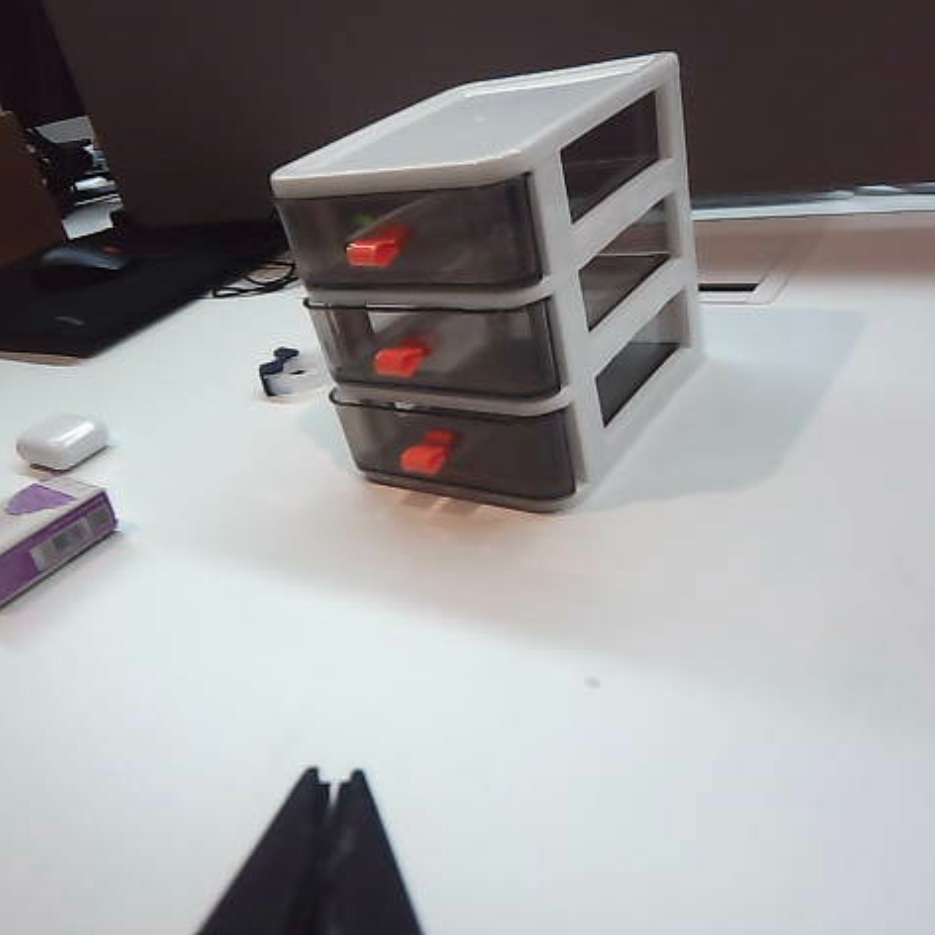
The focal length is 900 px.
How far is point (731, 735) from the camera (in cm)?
28.1
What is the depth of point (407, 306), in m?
0.393
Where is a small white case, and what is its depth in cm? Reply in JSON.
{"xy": [60, 440], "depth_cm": 56.9}
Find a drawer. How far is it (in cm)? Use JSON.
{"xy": [391, 345], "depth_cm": 41.5}
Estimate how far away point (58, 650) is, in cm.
40.7
